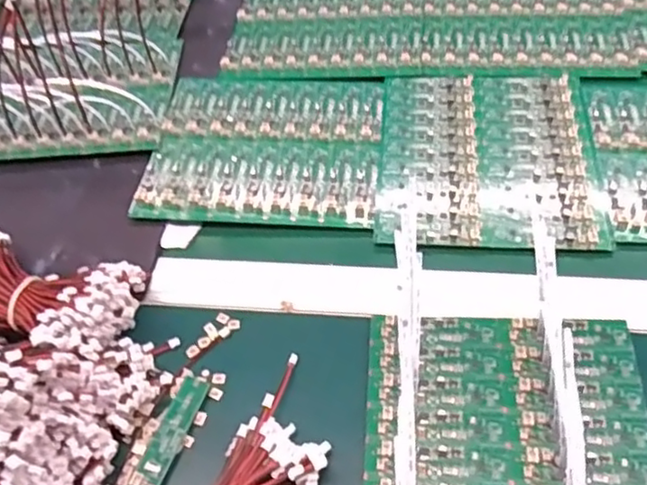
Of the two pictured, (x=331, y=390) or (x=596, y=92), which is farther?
(x=596, y=92)

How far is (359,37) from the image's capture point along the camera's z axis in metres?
0.634

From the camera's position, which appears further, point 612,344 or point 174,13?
point 174,13

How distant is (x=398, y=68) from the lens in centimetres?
59.8

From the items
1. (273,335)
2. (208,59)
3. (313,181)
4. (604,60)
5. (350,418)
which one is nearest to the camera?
(350,418)

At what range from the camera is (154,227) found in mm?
509

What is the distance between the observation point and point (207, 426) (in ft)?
1.350

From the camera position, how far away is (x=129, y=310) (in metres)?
0.454

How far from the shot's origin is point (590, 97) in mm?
550

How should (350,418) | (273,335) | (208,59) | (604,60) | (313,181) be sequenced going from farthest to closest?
(208,59), (604,60), (313,181), (273,335), (350,418)

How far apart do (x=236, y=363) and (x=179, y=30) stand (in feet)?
1.286

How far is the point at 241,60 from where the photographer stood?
0.629 m

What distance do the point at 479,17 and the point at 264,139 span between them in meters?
0.258

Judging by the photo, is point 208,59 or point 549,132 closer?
point 549,132

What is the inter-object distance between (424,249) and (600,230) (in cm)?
12.8

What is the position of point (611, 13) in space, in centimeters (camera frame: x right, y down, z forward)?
(27.7, -22.1, 61.6)

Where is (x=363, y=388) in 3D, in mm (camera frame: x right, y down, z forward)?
(25, 94, 412)

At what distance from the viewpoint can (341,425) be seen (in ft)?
1.317

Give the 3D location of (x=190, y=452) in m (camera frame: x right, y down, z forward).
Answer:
(-0.083, 0.132, 0.403)

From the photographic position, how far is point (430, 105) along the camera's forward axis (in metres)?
0.566

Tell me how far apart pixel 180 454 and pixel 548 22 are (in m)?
0.512

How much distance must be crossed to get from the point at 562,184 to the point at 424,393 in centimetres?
20.9

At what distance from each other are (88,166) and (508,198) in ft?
1.160
